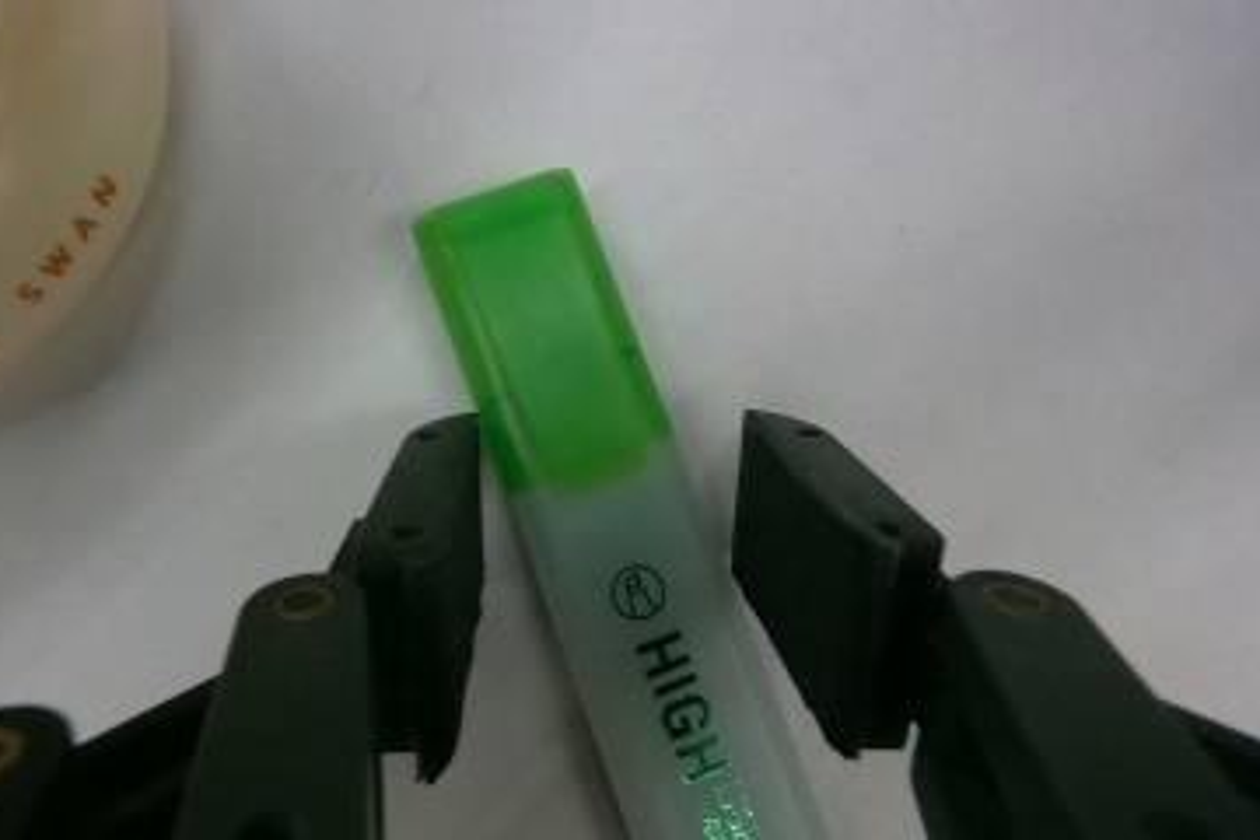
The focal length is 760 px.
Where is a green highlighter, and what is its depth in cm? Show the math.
Position in the image: (617, 544)
Opposite edges: (529, 559), (690, 500)
Apparent span = √((690 - 529)² + (559 - 500)²) = 171 px
Real span ≈ 2.3 cm
Depth = focal length × real span / apparent span = 760 × 2.3 / 171 = 10.2 cm
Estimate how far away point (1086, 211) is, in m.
0.123
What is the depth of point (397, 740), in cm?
6.9
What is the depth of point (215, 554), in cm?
10.8
